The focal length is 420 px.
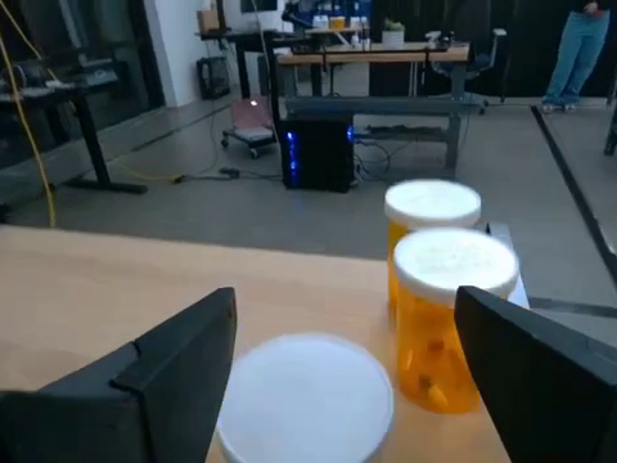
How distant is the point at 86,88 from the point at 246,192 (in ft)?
3.858

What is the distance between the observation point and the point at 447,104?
2.875 meters

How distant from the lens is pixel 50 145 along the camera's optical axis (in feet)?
12.588

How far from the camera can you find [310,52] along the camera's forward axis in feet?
9.645

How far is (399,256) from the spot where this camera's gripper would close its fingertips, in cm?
5.6

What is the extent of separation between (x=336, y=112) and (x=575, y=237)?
1615 millimetres

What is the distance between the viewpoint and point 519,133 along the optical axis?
12.508 feet

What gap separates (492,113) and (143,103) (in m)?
3.918

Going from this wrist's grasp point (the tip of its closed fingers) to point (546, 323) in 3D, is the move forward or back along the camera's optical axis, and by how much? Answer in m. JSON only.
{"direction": "back", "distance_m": 0.029}

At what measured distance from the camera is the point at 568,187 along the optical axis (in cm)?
279.8

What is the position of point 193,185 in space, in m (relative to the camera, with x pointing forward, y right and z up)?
(3.106, -0.854, 0.340)

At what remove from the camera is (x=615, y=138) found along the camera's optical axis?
3177 millimetres

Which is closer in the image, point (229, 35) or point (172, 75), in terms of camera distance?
point (229, 35)

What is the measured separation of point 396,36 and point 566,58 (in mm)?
1951

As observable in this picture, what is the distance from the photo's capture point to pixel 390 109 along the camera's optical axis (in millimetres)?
2871

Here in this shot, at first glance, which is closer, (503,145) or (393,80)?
(393,80)

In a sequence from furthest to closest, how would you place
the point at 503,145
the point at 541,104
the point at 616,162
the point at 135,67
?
the point at 135,67, the point at 541,104, the point at 503,145, the point at 616,162

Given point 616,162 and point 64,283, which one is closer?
point 64,283

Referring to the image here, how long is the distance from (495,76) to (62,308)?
4743 millimetres

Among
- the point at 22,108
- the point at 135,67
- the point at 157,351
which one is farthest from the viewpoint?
the point at 135,67

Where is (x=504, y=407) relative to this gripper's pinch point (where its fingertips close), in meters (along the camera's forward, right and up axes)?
(-0.025, 0.028, -0.017)

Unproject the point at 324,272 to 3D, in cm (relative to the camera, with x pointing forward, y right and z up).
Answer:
(27.4, 1.1, -2.7)

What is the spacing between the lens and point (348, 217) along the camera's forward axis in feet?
8.378

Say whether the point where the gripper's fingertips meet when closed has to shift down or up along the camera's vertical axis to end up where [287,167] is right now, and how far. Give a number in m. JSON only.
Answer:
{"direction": "up", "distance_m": 0.459}

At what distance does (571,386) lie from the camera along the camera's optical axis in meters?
0.065

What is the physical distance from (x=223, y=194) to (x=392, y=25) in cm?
165.2

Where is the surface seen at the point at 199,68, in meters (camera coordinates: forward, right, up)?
(5.369, -1.401, 2.099)
